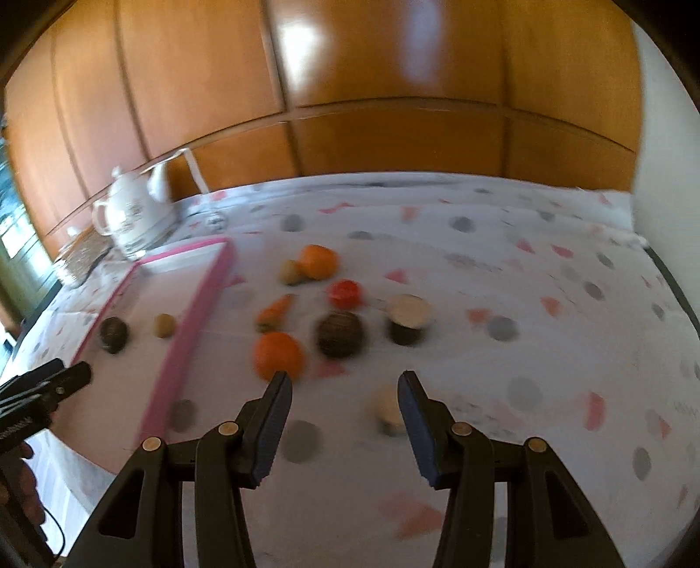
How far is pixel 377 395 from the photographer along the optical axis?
0.181 m

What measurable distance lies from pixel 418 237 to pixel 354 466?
0.265 metres

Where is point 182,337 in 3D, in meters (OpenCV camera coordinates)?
(-0.143, 0.029, 0.206)

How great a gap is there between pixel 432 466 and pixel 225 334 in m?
0.222

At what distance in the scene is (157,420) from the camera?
154 millimetres

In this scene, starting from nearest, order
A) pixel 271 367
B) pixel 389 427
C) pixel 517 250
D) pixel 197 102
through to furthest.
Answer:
pixel 389 427 → pixel 271 367 → pixel 517 250 → pixel 197 102

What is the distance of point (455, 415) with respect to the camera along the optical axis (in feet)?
0.526

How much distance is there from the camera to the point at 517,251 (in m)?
0.276

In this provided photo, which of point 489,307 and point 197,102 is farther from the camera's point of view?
point 197,102

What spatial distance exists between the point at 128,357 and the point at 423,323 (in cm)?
30.5

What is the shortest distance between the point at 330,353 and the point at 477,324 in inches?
5.02

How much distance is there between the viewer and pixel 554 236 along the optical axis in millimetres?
284

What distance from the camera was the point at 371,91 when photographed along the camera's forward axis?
1.110ft

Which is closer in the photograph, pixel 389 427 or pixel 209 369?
pixel 389 427

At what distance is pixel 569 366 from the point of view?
0.533 feet

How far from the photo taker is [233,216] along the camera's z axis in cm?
44.4

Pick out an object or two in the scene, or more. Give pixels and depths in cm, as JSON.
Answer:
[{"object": "carrot", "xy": [276, 313], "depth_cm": 23.5}, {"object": "tomato", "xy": [346, 293], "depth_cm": 23.7}, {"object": "small beige fruit", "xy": [291, 272], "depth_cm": 27.2}, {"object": "dark fruit", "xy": [340, 334], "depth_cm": 20.1}]

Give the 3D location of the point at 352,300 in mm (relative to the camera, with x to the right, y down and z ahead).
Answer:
(7, -3, 237)
